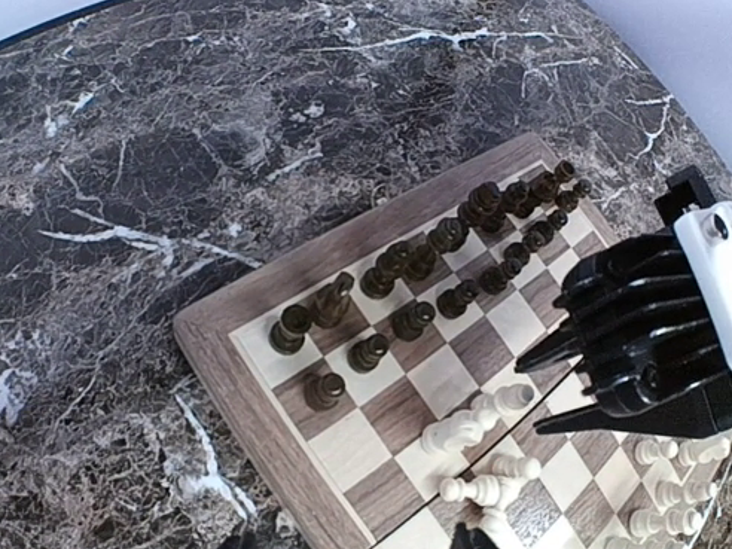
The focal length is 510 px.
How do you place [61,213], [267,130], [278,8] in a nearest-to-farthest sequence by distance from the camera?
[61,213] → [267,130] → [278,8]

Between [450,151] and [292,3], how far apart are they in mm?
182

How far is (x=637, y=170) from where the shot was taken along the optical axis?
1.412 ft

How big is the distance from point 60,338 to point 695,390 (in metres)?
0.280

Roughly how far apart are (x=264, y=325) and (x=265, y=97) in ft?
0.560

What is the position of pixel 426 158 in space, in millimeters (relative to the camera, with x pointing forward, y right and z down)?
(349, 42, -81)

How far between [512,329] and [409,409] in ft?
0.264

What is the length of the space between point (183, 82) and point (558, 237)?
0.896 feet

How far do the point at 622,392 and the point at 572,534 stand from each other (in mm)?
206

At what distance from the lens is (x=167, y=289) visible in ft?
0.851

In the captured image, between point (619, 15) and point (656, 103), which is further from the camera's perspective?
point (619, 15)

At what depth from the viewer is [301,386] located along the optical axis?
0.778ft

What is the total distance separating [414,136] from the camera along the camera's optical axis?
355 millimetres

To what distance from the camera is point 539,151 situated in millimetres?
355

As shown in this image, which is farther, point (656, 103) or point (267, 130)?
point (656, 103)

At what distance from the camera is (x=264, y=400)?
0.228 metres

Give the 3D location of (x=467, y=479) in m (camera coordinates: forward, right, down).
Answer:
(0.241, 0.052, 0.103)

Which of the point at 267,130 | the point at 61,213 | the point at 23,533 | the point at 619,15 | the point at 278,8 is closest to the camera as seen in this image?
the point at 23,533

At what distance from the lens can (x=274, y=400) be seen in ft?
0.754

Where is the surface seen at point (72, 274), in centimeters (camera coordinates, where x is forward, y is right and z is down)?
(24.5, -15.9, -0.1)

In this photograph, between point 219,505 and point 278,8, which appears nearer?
point 219,505

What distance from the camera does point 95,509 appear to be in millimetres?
205

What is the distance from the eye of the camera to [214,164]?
11.74 inches
